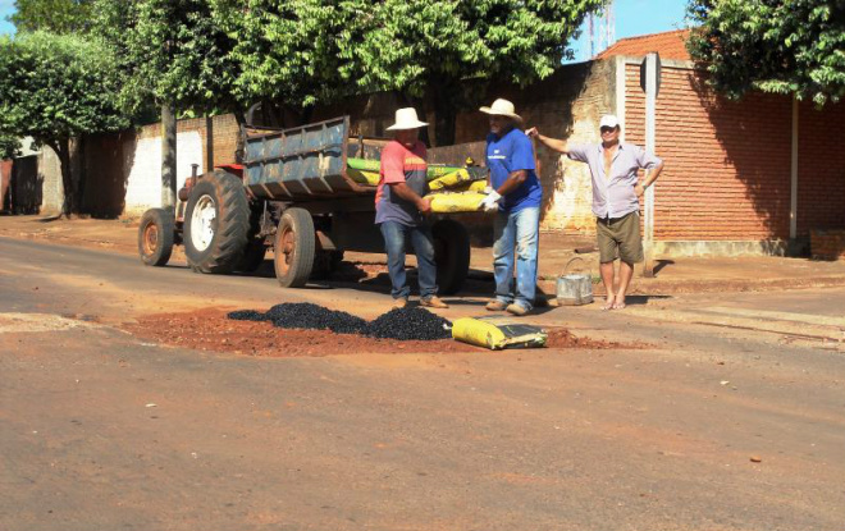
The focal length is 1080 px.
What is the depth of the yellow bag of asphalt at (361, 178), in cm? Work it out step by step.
Endpoints: (347, 174), (379, 179)
Real size ≈ 35.2 cm
Size in the image = √((379 - 347)² + (179 - 174)²) = 32 px
Depth = focal length × real size / size in the image = 1080 × 35.2 / 32 = 1188.0 cm
